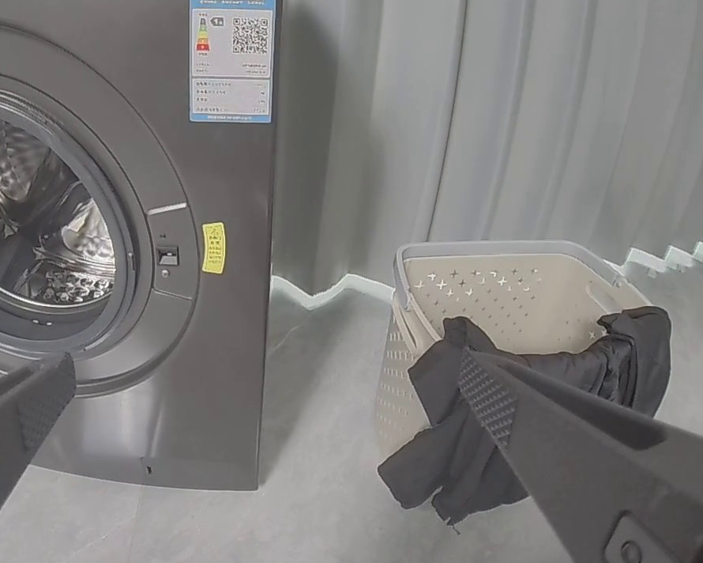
Tell me how far into the scene the surface at [577, 147] sits, measured from the camera.
a: 23.1 cm
b: 110.6 cm
c: 50.6 cm
Answer: b: 110.6 cm
Tell me if the surface at [301, 356] is nearer to the camera than 39 cm.
a: Yes
b: No
Answer: b: No
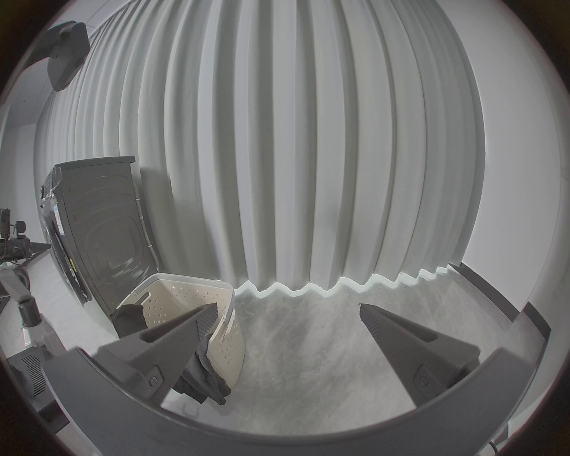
Tell me how far into the scene the surface at [218, 125] sits, measured from the camera.
a: 59.4 cm
b: 96.1 cm
Answer: a: 59.4 cm
Tell me if the surface at [371, 294] is nearer to the camera than 200 cm.
a: No
b: Yes
Answer: b: Yes
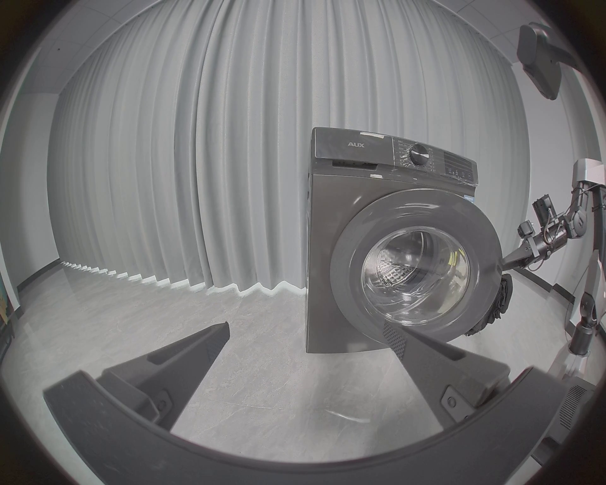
Tell me how far into the scene the surface at [373, 218] sits, measured from the camera.
a: 149.3 cm
b: 41.6 cm
c: 97.5 cm
d: 63.7 cm
Answer: b: 41.6 cm
Tell me if the surface at [385, 190] is nearer to the camera than 90 cm.
a: No
b: Yes
Answer: b: Yes
